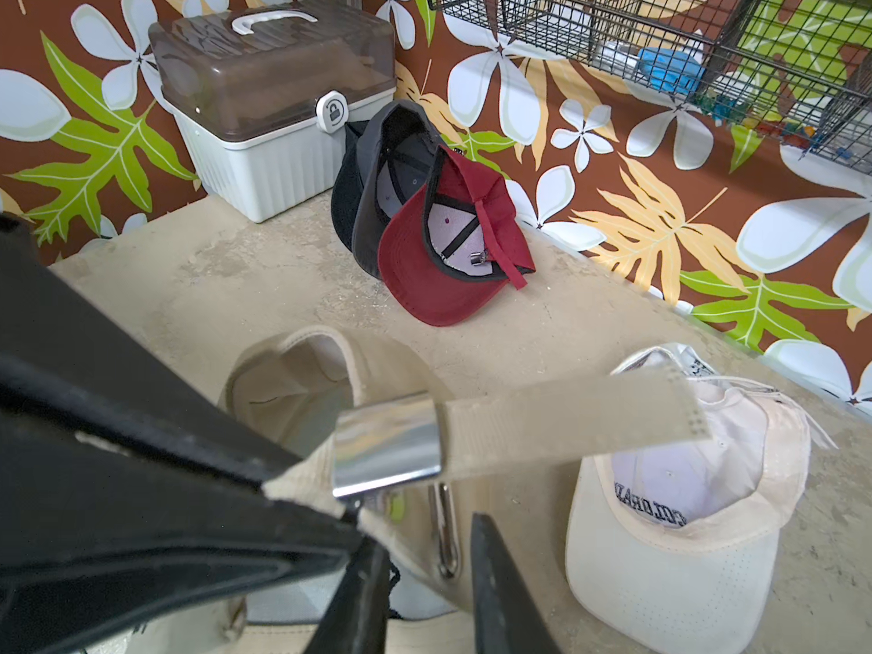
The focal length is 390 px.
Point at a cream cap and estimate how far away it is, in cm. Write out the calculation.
Pixel: (679, 549)
Opposite edges: (626, 634), (738, 377)
Size in the image = √((738 - 626)² + (634 - 377)²) = 280 px
Real size ≈ 26.0 cm
Depth = focal length · real size / size in the image = 390 · 26.0 / 280 = 36.2 cm
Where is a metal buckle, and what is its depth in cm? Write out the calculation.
Pixel: (388, 450)
Opposite edges: (334, 458), (441, 433)
Size in the image = √((441 - 334)² + (458 - 433)²) = 110 px
Real size ≈ 2.0 cm
Depth = focal length · real size / size in the image = 390 · 2.0 / 110 = 7.1 cm
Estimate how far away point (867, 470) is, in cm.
46.6
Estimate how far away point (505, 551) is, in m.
0.08
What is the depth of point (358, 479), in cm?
7.0
